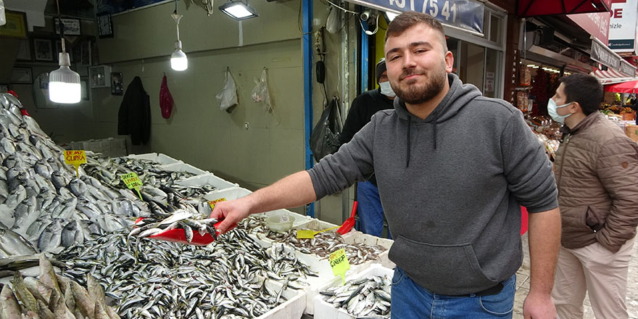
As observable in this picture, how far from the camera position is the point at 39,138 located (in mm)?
4875

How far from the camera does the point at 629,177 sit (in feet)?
9.05

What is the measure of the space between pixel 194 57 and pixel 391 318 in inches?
297

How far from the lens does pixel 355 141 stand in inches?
80.2

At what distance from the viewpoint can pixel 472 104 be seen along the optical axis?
1688 millimetres

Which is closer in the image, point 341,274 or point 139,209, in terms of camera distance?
point 341,274

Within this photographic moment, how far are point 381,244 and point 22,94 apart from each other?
11.5 m

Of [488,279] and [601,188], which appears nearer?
[488,279]

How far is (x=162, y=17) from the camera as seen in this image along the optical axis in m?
8.98

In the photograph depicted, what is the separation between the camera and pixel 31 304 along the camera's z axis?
81.5 inches

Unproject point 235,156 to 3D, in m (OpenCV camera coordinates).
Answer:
(-1.67, -0.05, 7.83)

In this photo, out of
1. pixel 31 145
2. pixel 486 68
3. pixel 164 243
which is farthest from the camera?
pixel 486 68

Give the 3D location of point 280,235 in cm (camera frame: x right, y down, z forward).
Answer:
(-39, 77, 393)

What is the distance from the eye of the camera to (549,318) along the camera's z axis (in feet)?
5.54

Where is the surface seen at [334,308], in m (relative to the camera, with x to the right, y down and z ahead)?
(0.10, 0.97, 2.56)

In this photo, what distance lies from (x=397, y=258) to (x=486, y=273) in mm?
381

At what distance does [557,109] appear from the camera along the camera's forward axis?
3186mm

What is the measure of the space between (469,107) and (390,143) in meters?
0.38

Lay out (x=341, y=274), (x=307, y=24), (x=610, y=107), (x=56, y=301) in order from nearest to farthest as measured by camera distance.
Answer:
(x=56, y=301) < (x=341, y=274) < (x=307, y=24) < (x=610, y=107)

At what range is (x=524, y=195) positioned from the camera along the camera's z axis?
5.36 ft

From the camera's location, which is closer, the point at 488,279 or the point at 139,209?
the point at 488,279

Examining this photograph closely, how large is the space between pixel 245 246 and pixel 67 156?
207 cm

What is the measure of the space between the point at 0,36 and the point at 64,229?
887 centimetres
